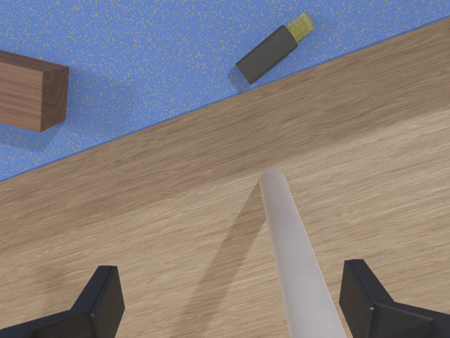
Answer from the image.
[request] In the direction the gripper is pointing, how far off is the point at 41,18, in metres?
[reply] About 0.143 metres.
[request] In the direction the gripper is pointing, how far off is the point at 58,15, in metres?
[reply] About 0.143 metres.
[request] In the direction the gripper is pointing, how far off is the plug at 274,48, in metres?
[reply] About 0.128 metres.
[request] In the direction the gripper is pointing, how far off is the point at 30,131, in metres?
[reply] About 0.142 metres.
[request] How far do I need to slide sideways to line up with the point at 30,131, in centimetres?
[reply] Left: 14.8 centimetres.
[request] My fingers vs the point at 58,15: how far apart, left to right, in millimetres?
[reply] Left: 113 millimetres.
